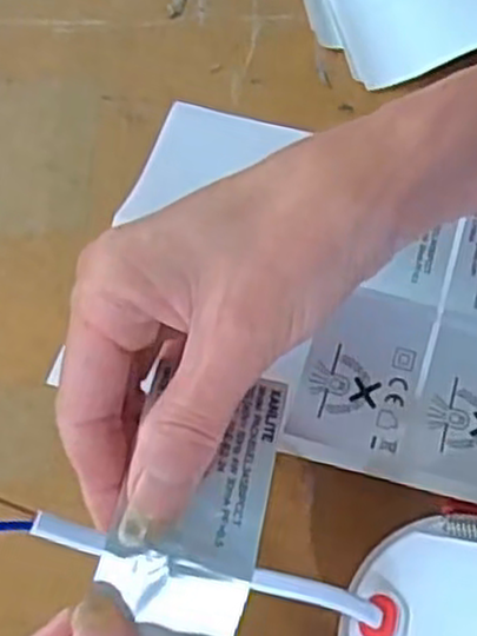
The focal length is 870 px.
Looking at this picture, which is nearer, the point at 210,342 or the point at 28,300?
the point at 210,342

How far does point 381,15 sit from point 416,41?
2.3cm

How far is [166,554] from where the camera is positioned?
0.24 m

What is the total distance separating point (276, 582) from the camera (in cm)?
24.3

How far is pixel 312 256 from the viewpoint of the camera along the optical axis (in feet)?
0.73

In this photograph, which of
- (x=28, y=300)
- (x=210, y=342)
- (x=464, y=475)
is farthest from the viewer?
(x=28, y=300)

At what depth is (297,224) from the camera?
220 millimetres

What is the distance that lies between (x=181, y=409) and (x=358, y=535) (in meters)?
0.09

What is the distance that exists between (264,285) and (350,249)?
0.081 ft

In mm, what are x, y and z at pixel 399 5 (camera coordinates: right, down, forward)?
(71, -138, 365)

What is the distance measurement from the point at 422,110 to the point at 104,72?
18.0cm

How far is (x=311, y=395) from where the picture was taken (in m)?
0.30

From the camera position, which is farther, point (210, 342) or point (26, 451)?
point (26, 451)

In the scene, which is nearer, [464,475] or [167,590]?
[167,590]

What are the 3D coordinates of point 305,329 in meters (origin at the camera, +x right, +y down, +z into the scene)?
(0.018, 0.003, 0.229)

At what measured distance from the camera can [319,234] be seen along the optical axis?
22.0 centimetres

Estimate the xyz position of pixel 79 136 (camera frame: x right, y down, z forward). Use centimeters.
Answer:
(-6.5, -7.5, 35.7)

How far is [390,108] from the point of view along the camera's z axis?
0.767 feet

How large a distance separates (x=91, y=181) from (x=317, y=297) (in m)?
0.15

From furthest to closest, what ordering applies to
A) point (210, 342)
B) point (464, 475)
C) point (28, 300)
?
point (28, 300), point (464, 475), point (210, 342)

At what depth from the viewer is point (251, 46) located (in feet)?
1.21

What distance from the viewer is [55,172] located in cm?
35.2

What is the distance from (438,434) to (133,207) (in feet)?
0.46
